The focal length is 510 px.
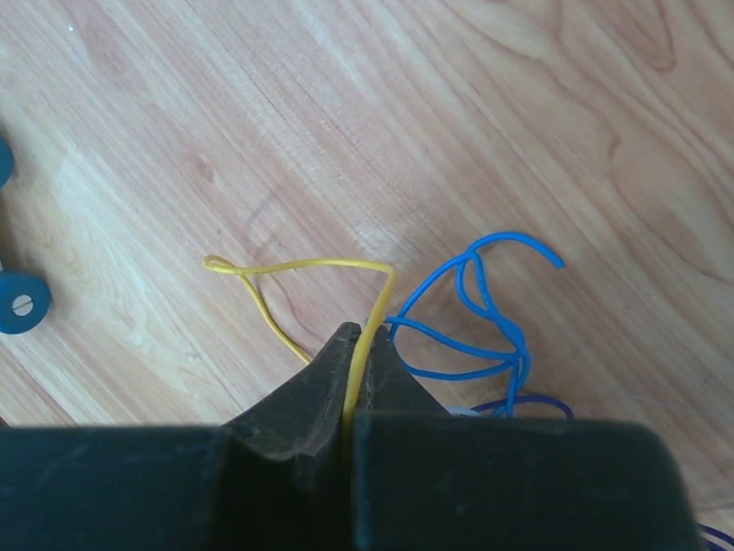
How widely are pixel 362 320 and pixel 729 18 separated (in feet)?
0.392

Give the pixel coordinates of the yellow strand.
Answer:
[297, 266]

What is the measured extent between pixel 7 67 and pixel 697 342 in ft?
0.796

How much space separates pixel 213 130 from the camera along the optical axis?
0.161 meters

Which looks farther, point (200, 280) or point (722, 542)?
point (200, 280)

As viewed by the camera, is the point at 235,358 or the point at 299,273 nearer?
the point at 299,273

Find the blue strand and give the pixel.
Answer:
(477, 311)

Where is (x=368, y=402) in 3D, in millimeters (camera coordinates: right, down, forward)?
(0, 22, 89)

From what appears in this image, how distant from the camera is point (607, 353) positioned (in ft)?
0.447

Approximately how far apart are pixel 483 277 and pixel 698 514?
0.094m

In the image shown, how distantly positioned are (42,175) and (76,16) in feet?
0.229

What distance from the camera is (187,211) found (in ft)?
0.592

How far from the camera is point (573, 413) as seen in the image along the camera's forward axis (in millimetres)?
148

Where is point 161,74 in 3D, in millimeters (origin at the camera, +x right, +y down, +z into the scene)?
(-64, -63, 161)

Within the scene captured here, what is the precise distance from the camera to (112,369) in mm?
243

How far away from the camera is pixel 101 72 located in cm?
17.1

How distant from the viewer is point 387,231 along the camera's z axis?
0.491 feet

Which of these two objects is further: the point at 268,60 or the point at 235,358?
the point at 235,358

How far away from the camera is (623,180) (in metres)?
0.117
